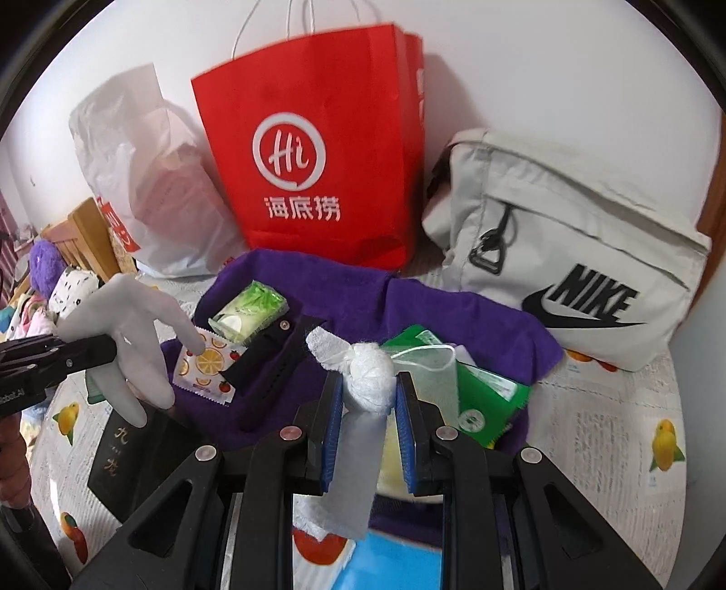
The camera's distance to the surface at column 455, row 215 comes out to 0.249 metres.
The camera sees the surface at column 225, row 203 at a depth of 0.348 metres.
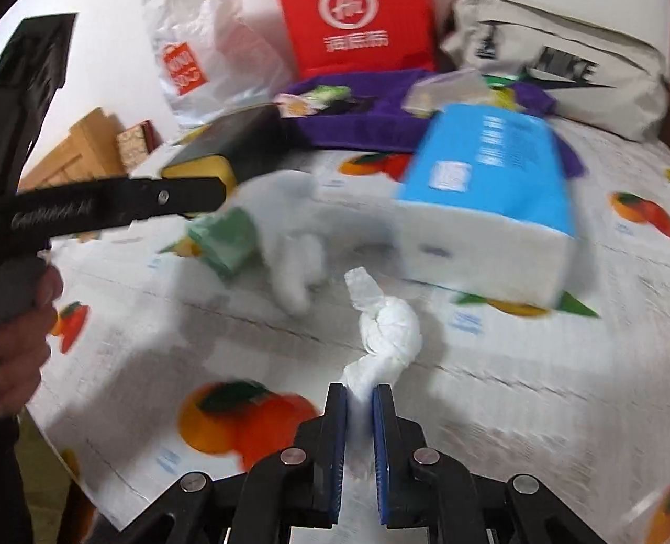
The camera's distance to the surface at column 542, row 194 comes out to 0.129 metres.
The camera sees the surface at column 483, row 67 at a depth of 0.355 metres.
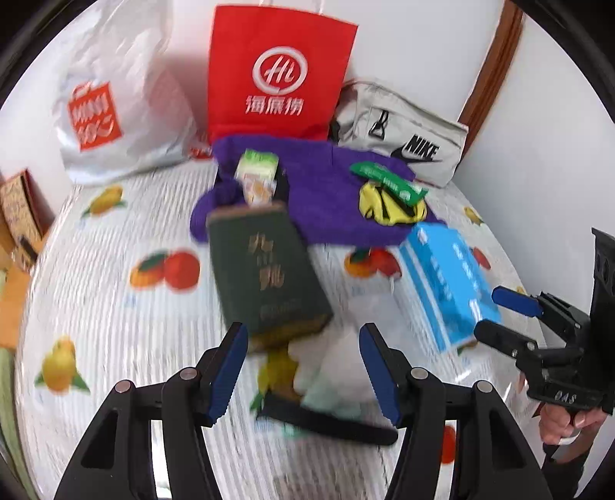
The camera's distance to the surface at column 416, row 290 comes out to 0.281 metres.
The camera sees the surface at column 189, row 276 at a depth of 0.225 metres.
